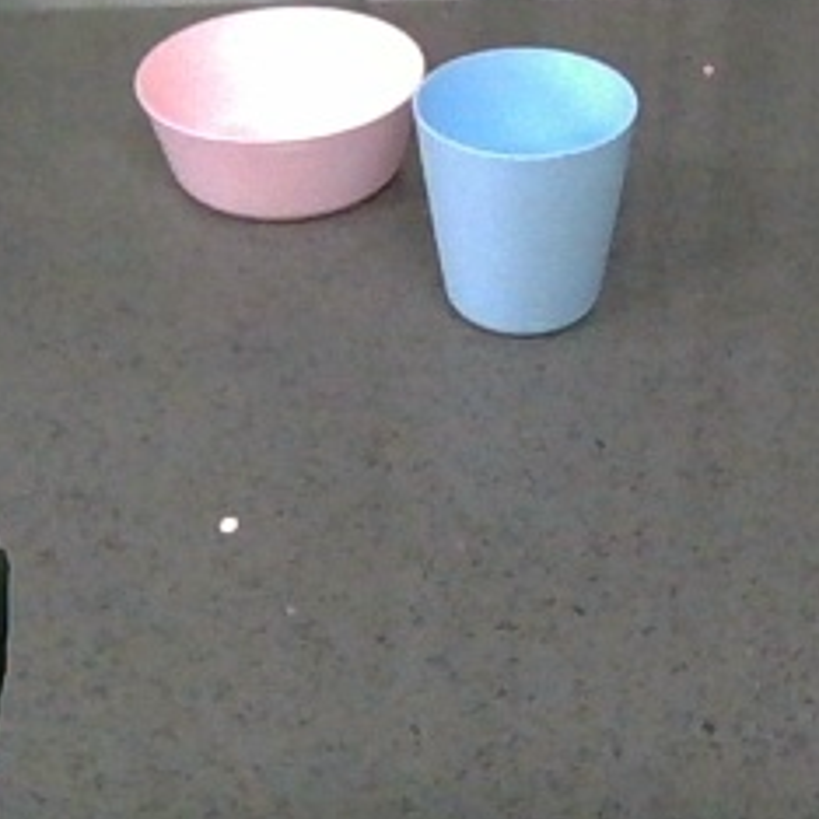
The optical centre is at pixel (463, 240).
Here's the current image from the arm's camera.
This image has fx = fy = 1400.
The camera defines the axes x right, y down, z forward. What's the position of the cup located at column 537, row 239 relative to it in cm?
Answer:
(2.5, 0.0, 47.0)
